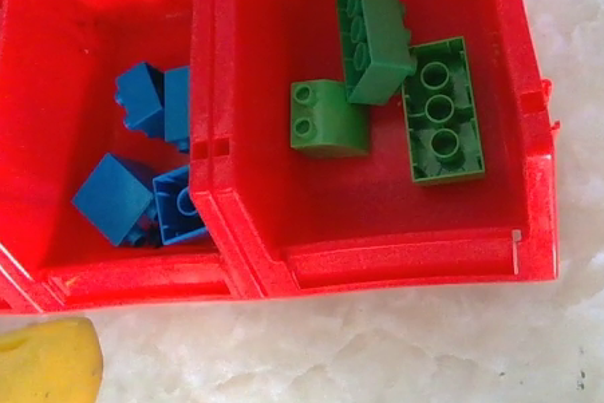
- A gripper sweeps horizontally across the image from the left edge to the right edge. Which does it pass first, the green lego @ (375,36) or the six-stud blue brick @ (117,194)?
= the six-stud blue brick
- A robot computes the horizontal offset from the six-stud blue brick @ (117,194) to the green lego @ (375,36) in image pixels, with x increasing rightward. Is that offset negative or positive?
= positive
